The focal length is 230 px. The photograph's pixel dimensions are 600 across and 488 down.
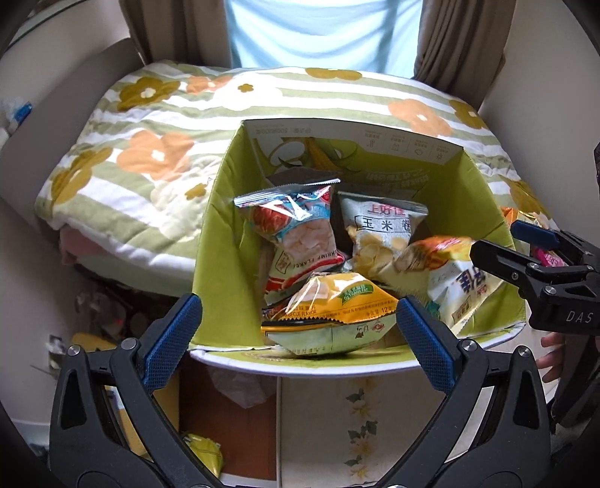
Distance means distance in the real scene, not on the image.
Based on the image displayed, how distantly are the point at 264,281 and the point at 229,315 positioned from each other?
0.291ft

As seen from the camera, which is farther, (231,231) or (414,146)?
(414,146)

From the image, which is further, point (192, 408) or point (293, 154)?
point (192, 408)

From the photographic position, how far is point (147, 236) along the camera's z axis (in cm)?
47.4

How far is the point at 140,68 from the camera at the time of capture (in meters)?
0.801

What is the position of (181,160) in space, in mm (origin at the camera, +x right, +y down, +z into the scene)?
(-376, -219, 633)

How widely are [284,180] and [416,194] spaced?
0.210 metres

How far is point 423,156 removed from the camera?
0.917ft

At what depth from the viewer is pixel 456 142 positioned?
2.448 ft

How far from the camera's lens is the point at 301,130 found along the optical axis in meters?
0.266

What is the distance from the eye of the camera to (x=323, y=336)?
0.541 feet

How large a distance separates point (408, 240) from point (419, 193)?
0.412 feet

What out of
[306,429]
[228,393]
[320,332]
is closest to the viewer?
[320,332]

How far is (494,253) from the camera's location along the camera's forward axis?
0.114 meters

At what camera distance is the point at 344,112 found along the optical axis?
774 millimetres

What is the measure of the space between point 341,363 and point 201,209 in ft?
1.638

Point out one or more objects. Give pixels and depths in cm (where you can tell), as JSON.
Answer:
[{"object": "striped flower quilt", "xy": [157, 149], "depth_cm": 61.8}, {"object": "white corn roll bag", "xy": [379, 233], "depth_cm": 25.1}, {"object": "open green cardboard box", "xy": [221, 240], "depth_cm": 20.1}, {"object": "white-orange cheese stick bag", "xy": [454, 277], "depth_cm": 17.9}, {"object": "yellow barbecue chips bag", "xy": [330, 311], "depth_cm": 17.0}, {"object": "table", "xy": [325, 431]}]

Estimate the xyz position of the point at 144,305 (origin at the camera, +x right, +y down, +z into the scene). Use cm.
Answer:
(-69.8, 33.1, 81.8)
